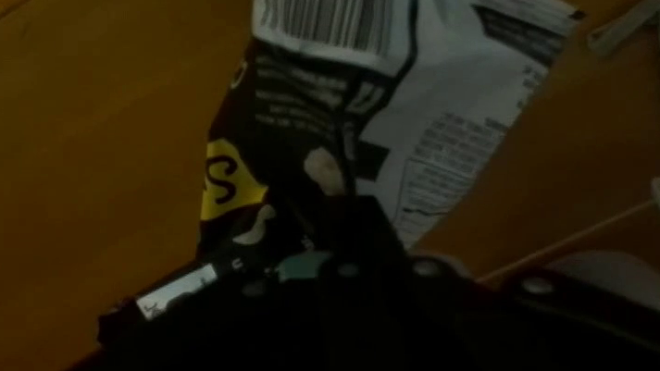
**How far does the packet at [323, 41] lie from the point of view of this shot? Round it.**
The depth is 15 cm.

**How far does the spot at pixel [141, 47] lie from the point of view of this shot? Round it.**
The depth is 36 cm.

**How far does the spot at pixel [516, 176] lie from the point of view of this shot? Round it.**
The depth is 44 cm.

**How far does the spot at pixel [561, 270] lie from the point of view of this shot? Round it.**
The depth is 46 cm.

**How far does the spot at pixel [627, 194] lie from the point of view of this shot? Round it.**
The depth is 46 cm.

